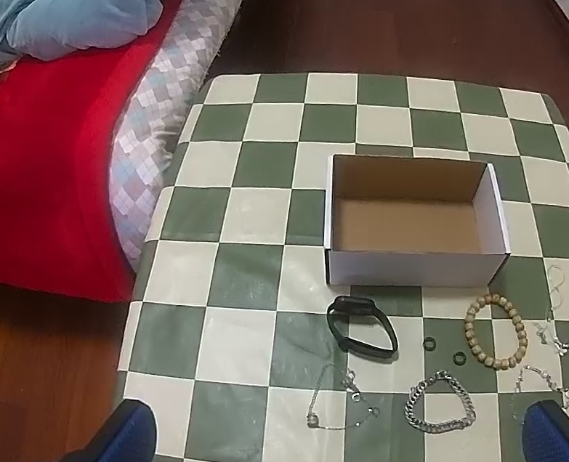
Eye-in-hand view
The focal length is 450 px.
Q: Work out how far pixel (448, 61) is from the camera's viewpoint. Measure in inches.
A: Roughly 54.9in.
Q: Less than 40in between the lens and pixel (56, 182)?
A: Yes.
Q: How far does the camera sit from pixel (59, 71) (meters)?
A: Roughly 0.675m.
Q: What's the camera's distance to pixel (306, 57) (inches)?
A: Roughly 56.8in.
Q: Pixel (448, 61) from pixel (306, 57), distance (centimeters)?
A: Roughly 48.7cm.
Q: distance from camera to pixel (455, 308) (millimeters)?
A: Roughly 440mm.
